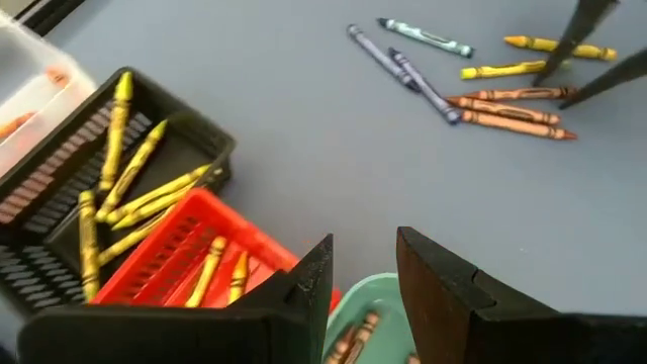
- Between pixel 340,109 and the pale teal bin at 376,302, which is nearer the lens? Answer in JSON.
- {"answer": "pale teal bin at 376,302"}
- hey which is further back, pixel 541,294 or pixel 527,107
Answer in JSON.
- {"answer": "pixel 527,107"}
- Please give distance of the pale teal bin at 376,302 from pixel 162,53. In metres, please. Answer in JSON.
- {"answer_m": 0.291}
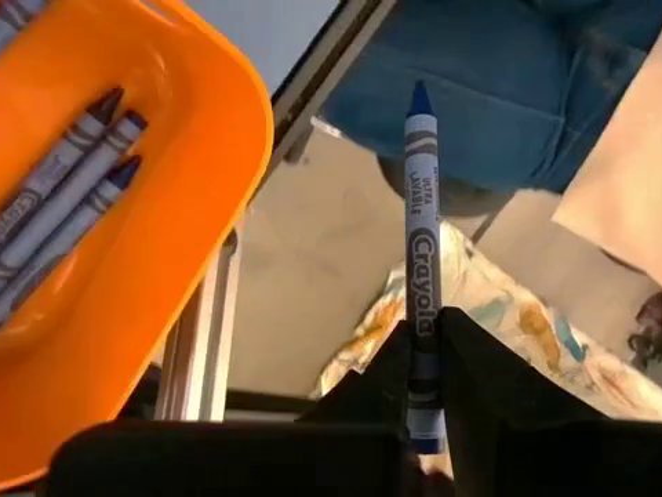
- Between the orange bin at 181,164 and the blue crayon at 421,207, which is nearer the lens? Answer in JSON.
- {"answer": "blue crayon"}
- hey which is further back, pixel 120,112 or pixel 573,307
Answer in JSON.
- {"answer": "pixel 573,307"}
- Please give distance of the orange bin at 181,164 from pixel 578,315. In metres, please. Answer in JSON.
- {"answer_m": 3.150}
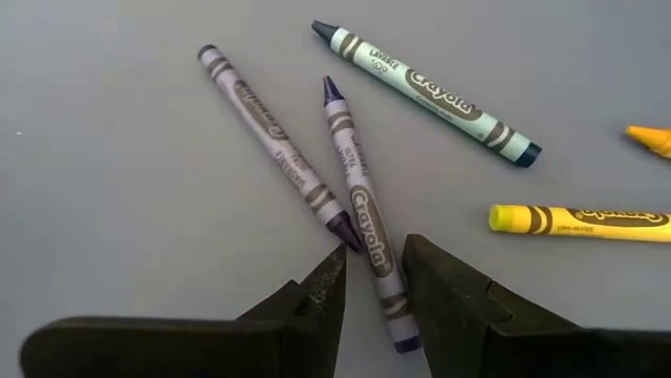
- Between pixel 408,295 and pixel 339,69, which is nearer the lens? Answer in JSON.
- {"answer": "pixel 408,295"}
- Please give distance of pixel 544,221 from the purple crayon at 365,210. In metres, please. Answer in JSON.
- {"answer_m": 0.054}
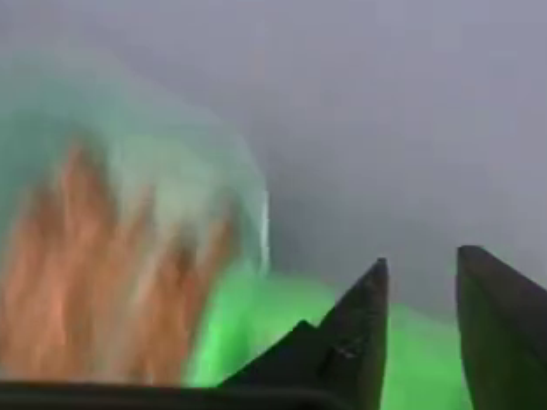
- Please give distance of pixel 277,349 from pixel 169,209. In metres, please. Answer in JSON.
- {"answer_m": 0.165}
